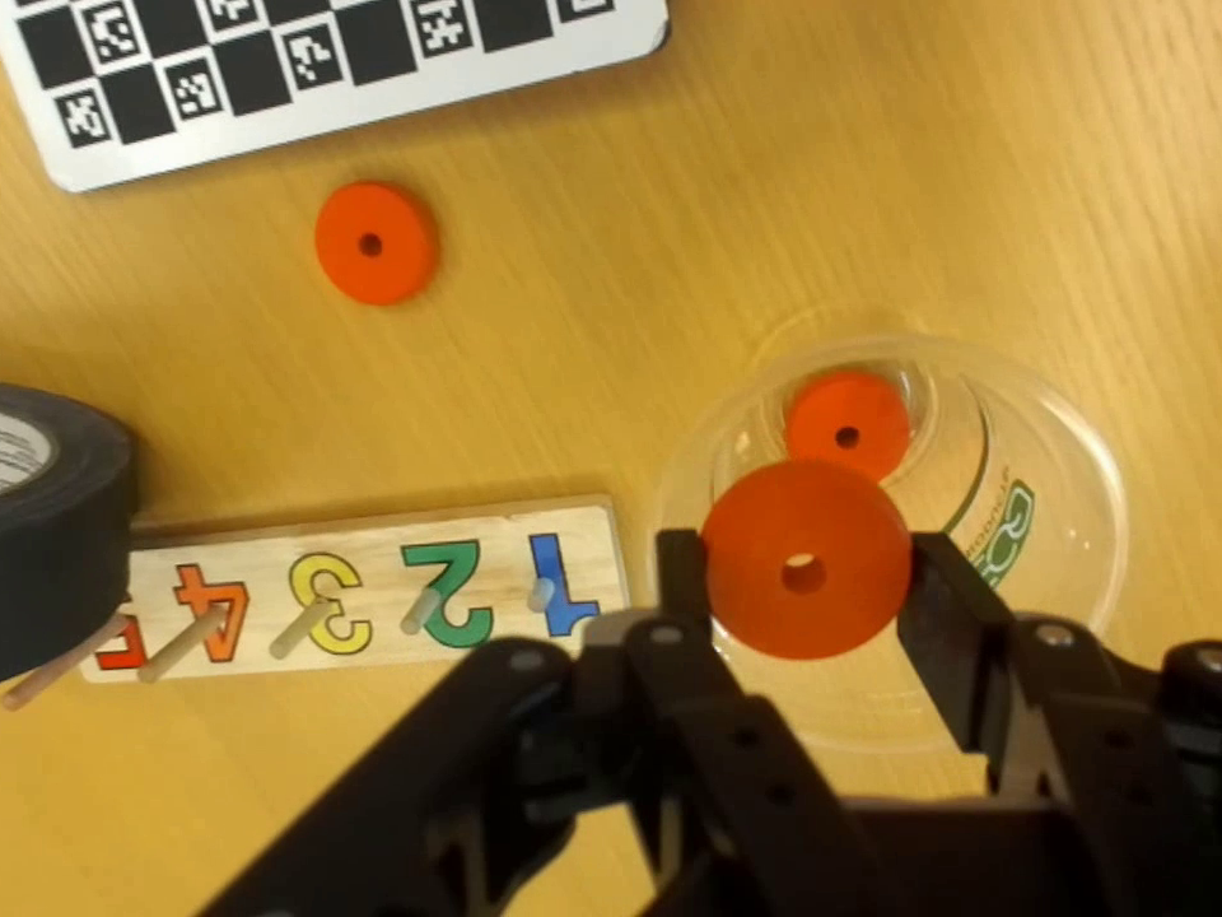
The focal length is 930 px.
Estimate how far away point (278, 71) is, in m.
0.266
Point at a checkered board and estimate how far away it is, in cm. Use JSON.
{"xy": [166, 84], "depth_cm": 27.5}
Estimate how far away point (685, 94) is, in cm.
26.6
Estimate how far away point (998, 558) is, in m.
0.304
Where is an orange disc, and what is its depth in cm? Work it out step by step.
Location: (805, 533)
Edge pixels: (797, 462), (819, 658)
Span in pixels = √((819 - 797)² + (658 - 462)²) = 197 px
True span ≈ 3.5 cm
Depth = focal length · true span / span in pixels = 930 · 3.5 / 197 = 16.5 cm
